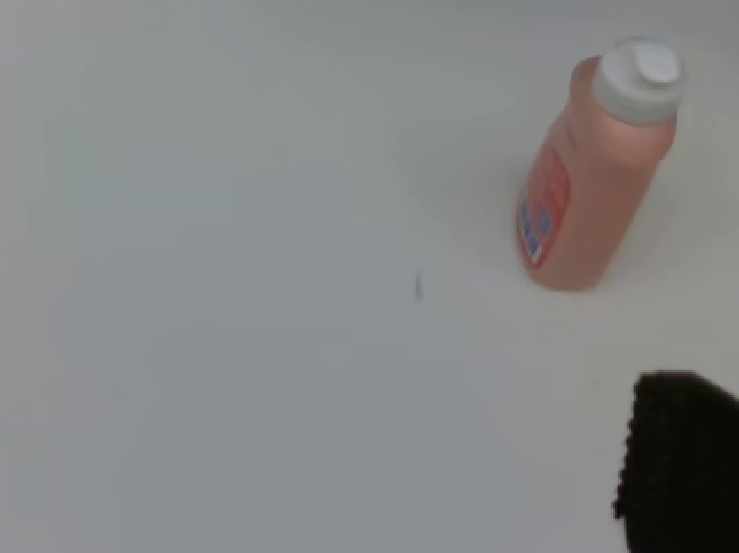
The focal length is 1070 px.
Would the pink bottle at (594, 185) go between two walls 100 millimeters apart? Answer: Yes
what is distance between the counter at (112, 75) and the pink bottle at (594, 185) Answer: ~21.7 centimeters
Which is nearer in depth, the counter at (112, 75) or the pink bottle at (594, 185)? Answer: The pink bottle
